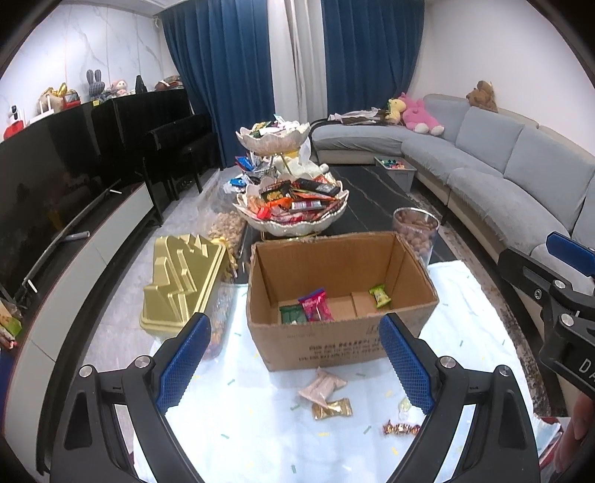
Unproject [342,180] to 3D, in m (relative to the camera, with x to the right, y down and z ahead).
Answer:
(0.196, -0.293, 0.889)

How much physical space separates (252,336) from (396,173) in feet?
5.470

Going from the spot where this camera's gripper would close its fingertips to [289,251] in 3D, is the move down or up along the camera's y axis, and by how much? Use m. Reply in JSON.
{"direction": "up", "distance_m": 0.036}

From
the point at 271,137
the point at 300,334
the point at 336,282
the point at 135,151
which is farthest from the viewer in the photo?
the point at 135,151

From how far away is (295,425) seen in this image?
260 millimetres

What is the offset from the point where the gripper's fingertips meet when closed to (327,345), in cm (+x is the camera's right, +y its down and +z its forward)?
(4.2, 8.4, 14.1)

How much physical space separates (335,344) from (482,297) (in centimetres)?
38.8

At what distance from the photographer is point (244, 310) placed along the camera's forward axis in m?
0.434

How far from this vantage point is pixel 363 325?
9.57 inches

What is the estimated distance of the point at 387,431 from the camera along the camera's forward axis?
22.9 cm

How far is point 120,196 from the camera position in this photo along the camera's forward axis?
1.198 metres

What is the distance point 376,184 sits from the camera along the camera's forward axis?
85.2 cm

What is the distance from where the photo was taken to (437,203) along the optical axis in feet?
4.768

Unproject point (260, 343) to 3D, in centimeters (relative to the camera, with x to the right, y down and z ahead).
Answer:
(-4.2, 11.0, 25.9)

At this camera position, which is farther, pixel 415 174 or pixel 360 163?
pixel 360 163

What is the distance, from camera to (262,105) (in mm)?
2069

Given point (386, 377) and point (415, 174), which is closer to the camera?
point (386, 377)

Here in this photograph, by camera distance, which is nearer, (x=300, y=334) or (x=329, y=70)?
(x=300, y=334)

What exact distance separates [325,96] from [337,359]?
8.652 feet

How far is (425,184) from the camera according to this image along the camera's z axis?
4.660 ft

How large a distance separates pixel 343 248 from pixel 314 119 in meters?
2.431

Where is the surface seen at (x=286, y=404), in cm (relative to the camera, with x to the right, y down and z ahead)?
(-1.2, 22.9, 28.9)

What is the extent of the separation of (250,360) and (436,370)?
1.127 feet

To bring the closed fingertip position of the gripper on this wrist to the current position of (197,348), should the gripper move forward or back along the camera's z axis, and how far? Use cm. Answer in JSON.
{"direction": "back", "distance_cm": 3.9}

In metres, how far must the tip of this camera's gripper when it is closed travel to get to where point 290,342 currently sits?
0.150

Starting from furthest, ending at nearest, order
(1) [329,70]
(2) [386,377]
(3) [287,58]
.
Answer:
(1) [329,70] → (3) [287,58] → (2) [386,377]

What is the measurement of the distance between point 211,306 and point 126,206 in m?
1.299
